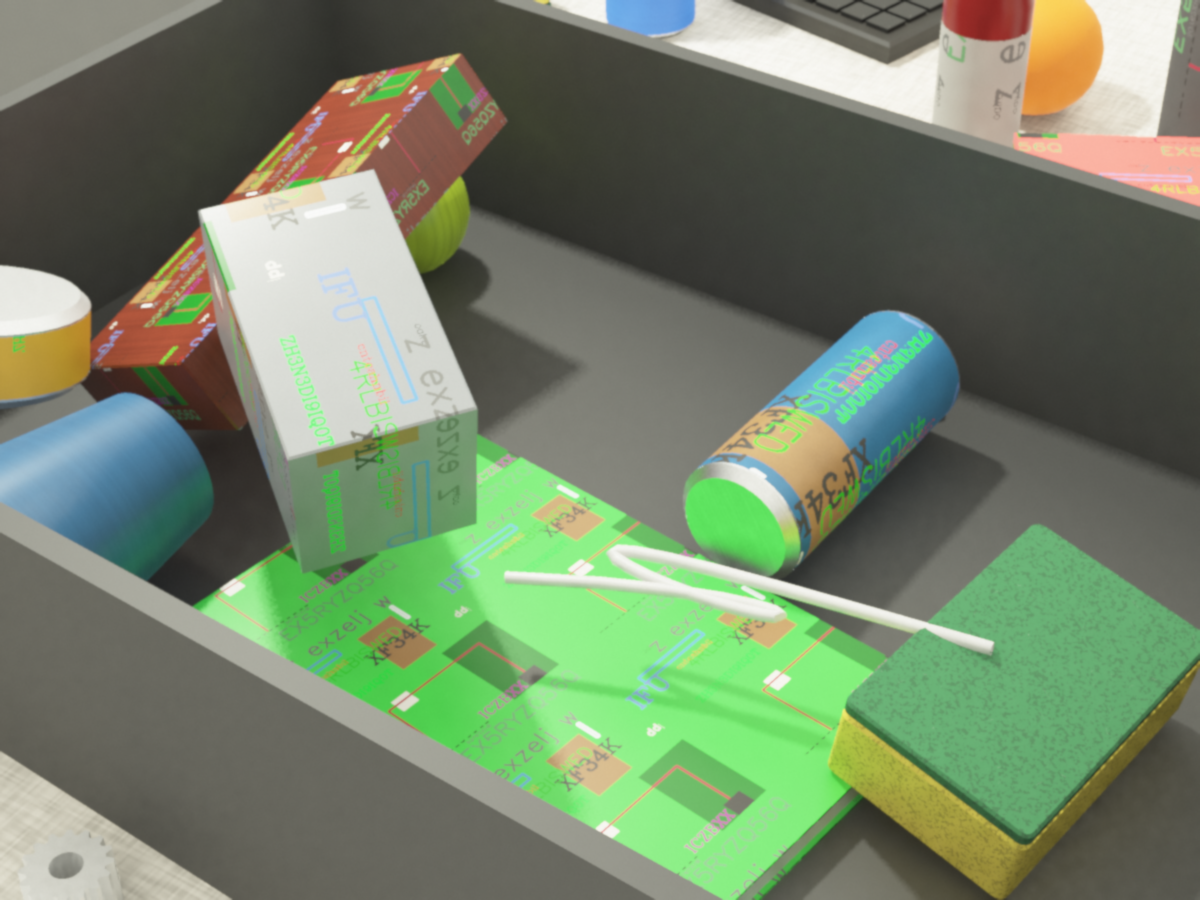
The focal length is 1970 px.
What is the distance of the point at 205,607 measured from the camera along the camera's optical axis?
0.741 metres

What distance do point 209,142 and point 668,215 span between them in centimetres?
22.5

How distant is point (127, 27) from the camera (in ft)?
4.342

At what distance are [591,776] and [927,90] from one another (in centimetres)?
55.8

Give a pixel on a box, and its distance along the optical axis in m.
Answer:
(342,369), 0.662 m

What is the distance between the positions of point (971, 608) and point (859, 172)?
24.0 centimetres

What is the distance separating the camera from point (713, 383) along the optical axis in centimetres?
87.3

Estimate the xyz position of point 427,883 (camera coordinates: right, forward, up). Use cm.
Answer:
(-4.9, 56.5, -12.4)

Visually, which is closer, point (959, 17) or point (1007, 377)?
point (1007, 377)

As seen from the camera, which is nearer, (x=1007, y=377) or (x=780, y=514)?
(x=780, y=514)

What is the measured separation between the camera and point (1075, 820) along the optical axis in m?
0.661

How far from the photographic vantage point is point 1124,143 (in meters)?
0.901

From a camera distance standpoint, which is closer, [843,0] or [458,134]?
[458,134]

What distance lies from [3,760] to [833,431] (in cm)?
32.9

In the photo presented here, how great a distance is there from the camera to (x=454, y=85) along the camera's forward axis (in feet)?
2.738

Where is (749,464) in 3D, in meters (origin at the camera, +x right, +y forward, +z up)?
(0.056, 0.735, -0.005)

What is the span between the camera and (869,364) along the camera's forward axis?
2.578 feet

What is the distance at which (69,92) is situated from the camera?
2.836 feet

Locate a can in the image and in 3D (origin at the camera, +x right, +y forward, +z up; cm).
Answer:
[821,445], at (8.4, 75.0, 0.2)
